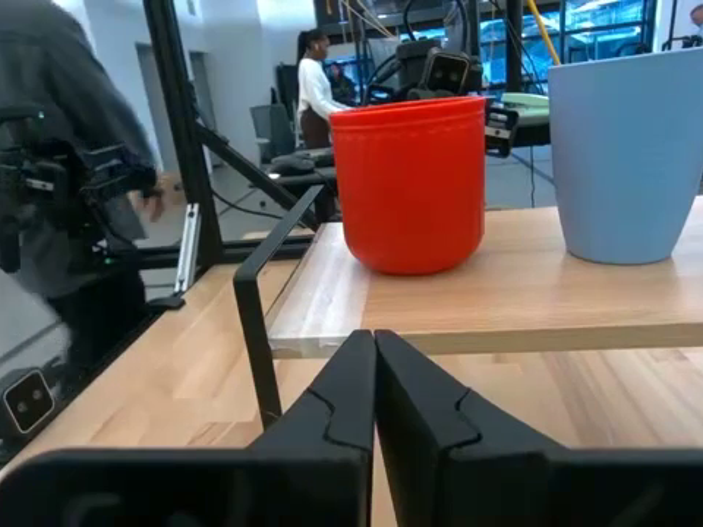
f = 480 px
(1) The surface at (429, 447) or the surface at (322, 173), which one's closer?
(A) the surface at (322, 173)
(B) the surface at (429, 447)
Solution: B
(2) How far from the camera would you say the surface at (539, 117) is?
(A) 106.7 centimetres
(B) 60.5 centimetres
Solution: A
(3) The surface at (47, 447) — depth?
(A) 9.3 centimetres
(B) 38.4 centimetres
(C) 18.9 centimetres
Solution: B
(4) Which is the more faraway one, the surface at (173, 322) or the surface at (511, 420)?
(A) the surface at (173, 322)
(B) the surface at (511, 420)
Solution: A
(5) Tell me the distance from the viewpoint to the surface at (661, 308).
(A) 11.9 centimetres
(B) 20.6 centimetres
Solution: B
